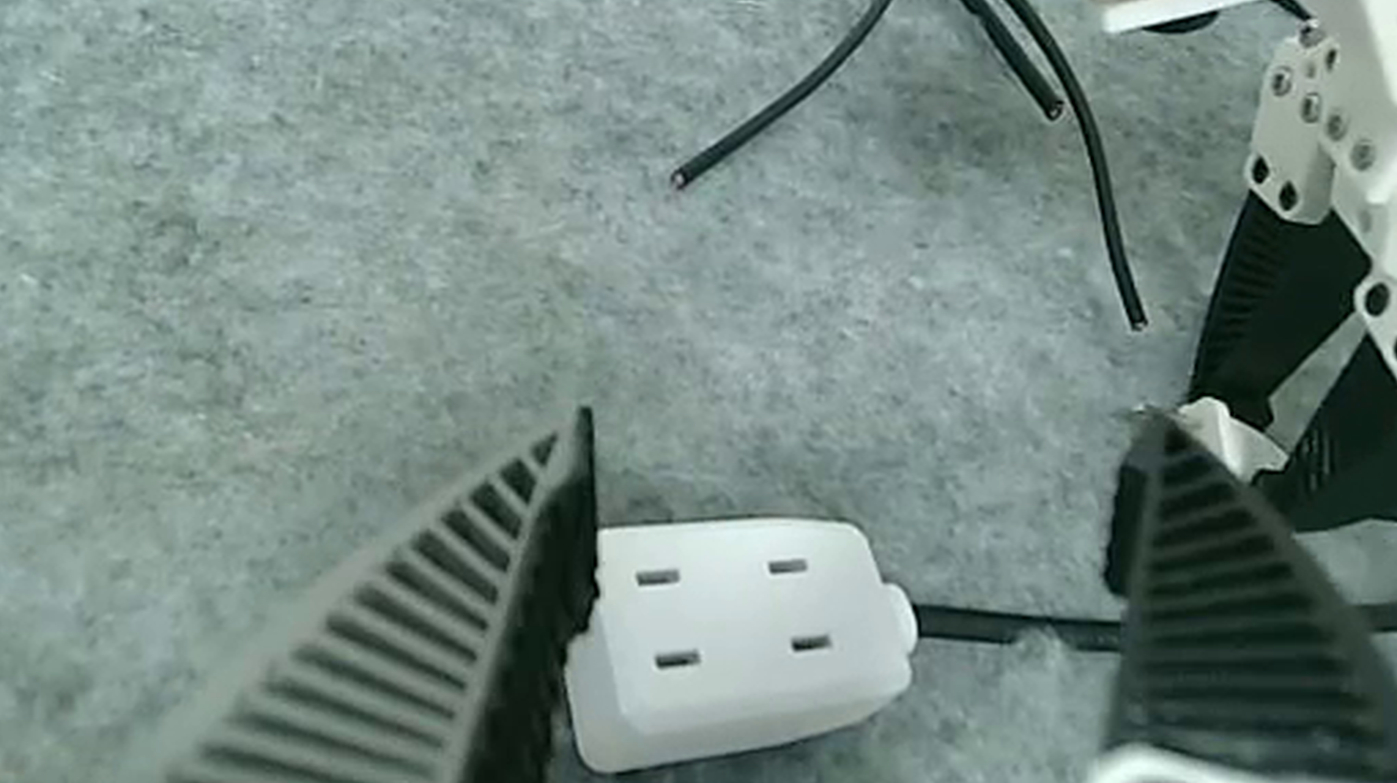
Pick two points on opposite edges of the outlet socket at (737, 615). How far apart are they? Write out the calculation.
Physical size ≈ 3.1 cm
Opposite edges: (732, 520), (746, 747)
Size in pixels = sqrt((746 - 732)^2 + (747 - 520)^2) = 227 px
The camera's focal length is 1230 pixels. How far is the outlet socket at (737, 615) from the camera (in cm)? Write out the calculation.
Distance from the camera = focal length * physical size / size in pixels = 1230 * 3.1 / 227 = 16.8 cm
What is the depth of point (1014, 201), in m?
0.28
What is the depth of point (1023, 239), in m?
0.28
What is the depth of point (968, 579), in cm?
21.7
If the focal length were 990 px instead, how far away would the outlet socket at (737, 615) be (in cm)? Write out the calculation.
Distance from the camera = focal length * physical size / size in pixels = 990 * 3.1 / 227 = 13.5 cm
